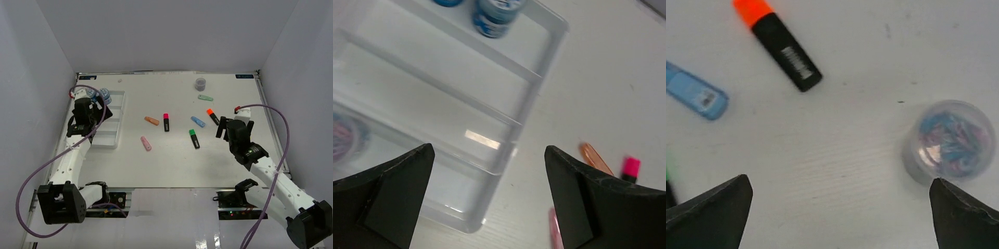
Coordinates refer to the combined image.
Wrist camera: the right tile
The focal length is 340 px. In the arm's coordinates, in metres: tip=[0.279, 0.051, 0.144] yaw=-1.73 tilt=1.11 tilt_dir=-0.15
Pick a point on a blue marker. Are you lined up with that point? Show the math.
Blue marker: at (682, 86)
Spot straight below the gripper: (847, 205)
Offset right in the image ≈ -0.140 m
Offset up in the image ≈ 0.096 m
Image right, in the arm's axes = (cos(yaw), sin(yaw)) = (cos(-1.73), sin(-1.73)) = (-0.159, -0.987)
Image up, in the arm's axes = (-sin(yaw), cos(yaw)) = (0.987, -0.159)
Move = offset right × image right + offset up × image up = -0.140 × (-0.159, -0.987) + 0.096 × (0.987, -0.159) = (0.117, 0.123) m
New position = tip + move = (0.279, 0.051) + (0.117, 0.123) = (0.396, 0.174) m
Length of the move = √(0.117² + 0.123²) = 0.170 m
Lined up (within 0.02 m)? 0.170 ≥ 0.02, so no
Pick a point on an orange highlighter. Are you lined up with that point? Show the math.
Orange highlighter: at (776, 39)
Spot straight below the gripper: (847, 205)
Offset right in the image ≈ -0.063 m
Offset up in the image ≈ 0.138 m
Image right, in the arm's axes = (cos(yaw), sin(yaw)) = (cos(-1.73), sin(-1.73)) = (-0.159, -0.987)
Image up, in the arm's axes = (-sin(yaw), cos(yaw)) = (0.987, -0.159)
Move = offset right × image right + offset up × image up = -0.063 × (-0.159, -0.987) + 0.138 × (0.987, -0.159) = (0.146, 0.040) m
New position = tip + move = (0.279, 0.051) + (0.146, 0.040) = (0.425, 0.091) m
Length of the move = √(0.146² + 0.040²) = 0.151 m
Lined up (within 0.02 m)? 0.151 ≥ 0.02, so no
